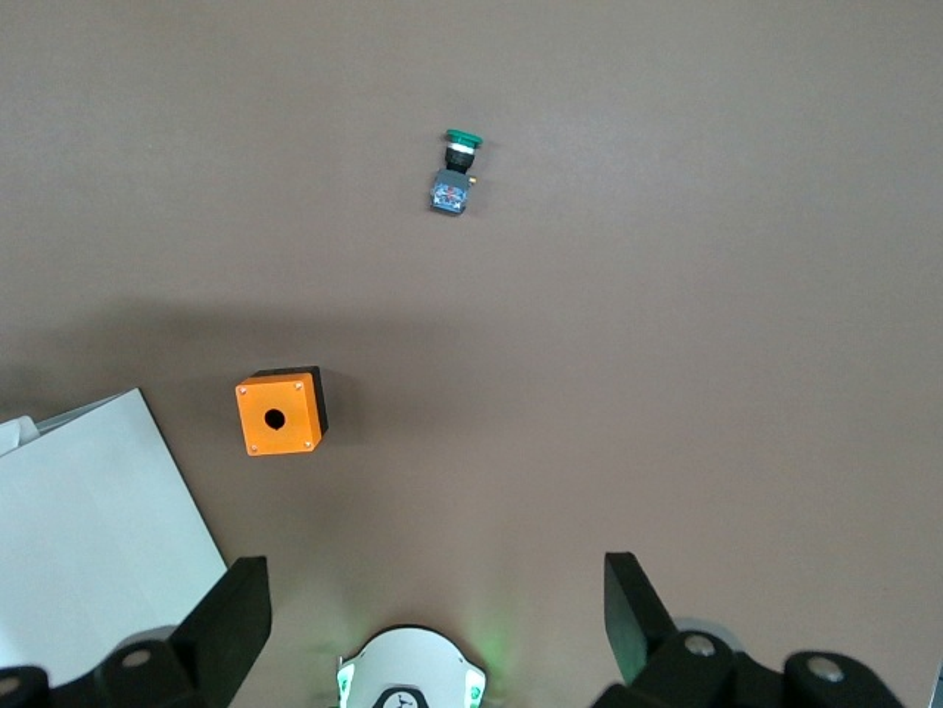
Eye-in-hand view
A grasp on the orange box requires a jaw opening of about 8.6 cm.
